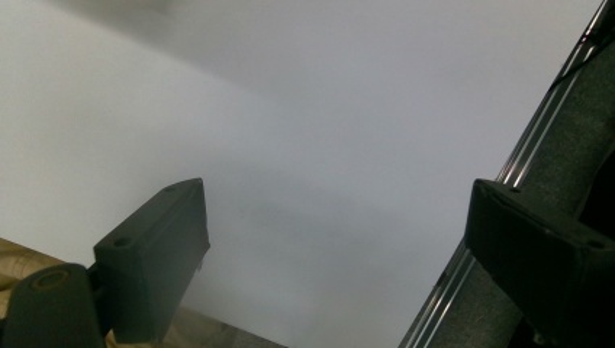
lens-to-point at <337, 238> distance: 30.6 cm
depth reading for the point at <274, 248>: 30.1 cm
3D distance between the point at <409, 68> and the point at <337, 238>: 17.2 cm
